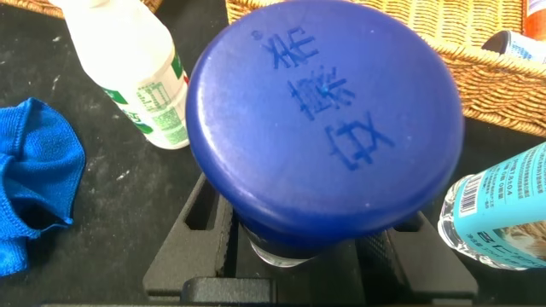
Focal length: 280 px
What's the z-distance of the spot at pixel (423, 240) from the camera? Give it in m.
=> 0.086 m.
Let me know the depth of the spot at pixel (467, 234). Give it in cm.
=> 17.7 cm.
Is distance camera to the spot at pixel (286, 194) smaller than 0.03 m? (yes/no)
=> No.
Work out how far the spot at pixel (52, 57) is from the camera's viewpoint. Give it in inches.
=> 10.6 in.
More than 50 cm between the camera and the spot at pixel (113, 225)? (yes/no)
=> No.
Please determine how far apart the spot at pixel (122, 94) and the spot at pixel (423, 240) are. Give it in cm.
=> 16.0 cm.
